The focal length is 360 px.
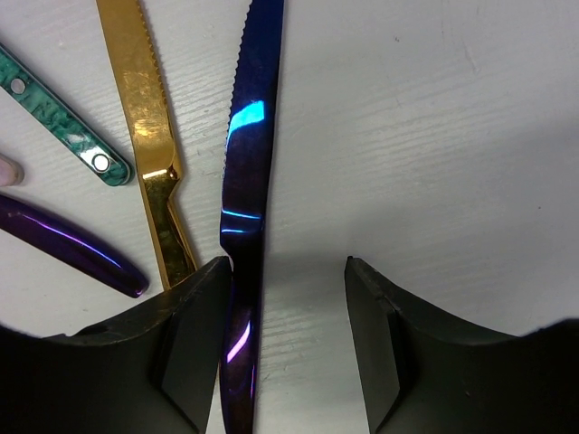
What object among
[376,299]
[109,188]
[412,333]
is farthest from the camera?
[109,188]

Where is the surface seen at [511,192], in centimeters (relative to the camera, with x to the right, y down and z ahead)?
(8.8, -0.9, 13.8)

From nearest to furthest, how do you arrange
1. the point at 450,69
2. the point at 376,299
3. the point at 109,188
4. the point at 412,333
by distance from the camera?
the point at 412,333
the point at 376,299
the point at 450,69
the point at 109,188

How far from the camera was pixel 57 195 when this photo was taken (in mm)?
158

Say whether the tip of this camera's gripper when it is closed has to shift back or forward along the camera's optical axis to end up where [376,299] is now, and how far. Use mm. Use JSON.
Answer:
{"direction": "back", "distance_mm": 54}

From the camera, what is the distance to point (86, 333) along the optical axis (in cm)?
7.1

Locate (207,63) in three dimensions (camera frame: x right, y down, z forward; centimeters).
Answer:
(-3.1, -6.1, 14.1)

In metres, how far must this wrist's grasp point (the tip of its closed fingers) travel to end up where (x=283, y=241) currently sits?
0.010

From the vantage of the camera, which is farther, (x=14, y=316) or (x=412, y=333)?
(x=14, y=316)

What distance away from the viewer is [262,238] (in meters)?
0.148

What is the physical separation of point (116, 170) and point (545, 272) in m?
0.180

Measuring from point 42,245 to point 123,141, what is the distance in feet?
0.199

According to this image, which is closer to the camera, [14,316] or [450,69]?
[450,69]

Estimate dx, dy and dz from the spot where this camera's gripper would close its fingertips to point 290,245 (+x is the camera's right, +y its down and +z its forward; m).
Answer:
(0.002, -0.008, 0.001)

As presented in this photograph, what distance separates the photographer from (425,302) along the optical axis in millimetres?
93

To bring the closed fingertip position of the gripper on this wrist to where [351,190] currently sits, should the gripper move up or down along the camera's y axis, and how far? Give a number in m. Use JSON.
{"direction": "up", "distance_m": 0.031}

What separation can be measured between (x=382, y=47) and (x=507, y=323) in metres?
0.123

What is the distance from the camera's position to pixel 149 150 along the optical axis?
147 millimetres

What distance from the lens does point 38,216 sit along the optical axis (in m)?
0.156

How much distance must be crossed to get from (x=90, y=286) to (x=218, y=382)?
74 millimetres

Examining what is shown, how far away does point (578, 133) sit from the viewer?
0.433 ft

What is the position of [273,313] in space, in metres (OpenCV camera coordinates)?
(-0.006, 0.043, 0.156)

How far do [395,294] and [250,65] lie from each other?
0.099 meters

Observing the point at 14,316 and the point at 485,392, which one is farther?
the point at 14,316

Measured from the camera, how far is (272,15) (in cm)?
13.4

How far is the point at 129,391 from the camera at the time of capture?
0.060m

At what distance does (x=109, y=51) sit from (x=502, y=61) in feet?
0.499
